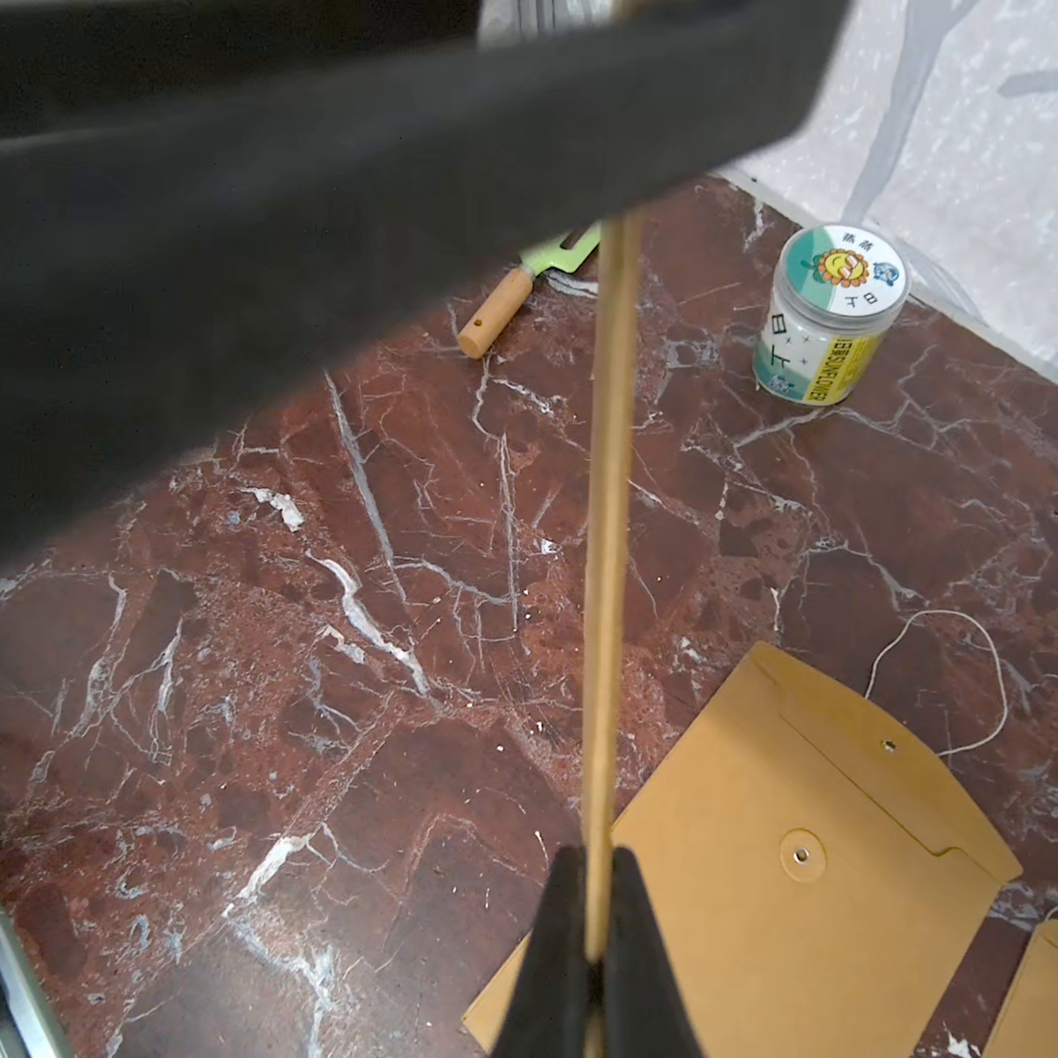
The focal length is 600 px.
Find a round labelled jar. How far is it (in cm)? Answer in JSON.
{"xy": [840, 277], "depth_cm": 38.3}
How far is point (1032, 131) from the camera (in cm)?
40.8
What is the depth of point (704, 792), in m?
0.339
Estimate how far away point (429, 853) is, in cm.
32.9
